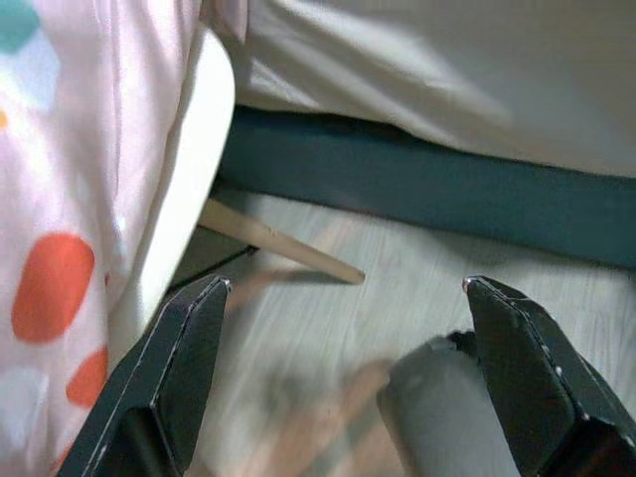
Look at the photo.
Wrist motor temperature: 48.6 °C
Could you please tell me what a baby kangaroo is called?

A joey.

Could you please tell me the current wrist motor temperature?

The wrist motor temperature is 48.6 °C.

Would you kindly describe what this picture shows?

Two dark gripper fingers reach over a pale floor, with a round-edged white surface on a wooden leg, patterned cloth, a dark grey object and a fabric-covered piece of furniture around them.

When you look at this picture and think about how far things are from the camera, which would you say is nearer, point (125,297) or the floor seen at (397,274)?

point (125,297)

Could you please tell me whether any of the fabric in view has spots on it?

Yes, the fabric on the left has colourful spots.

what is distance of point (420,110) to the camera
In cm, please.

34.3 centimetres

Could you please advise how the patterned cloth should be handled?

Gently, without snagging or pulling it.

